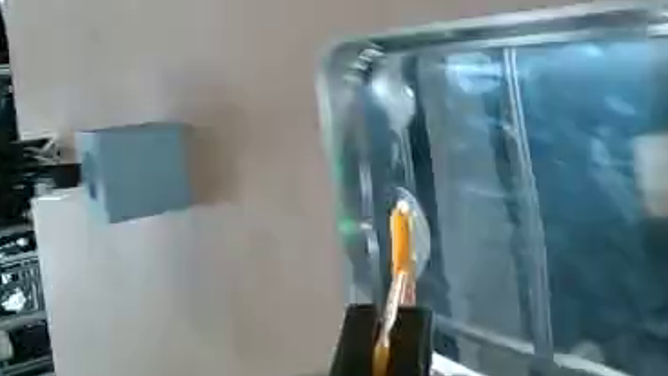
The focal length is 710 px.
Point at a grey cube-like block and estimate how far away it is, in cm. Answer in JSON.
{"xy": [133, 162], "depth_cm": 67.9}
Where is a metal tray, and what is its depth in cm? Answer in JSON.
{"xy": [572, 153], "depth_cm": 29.8}
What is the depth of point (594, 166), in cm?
28.9
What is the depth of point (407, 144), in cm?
39.3
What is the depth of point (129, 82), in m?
0.844
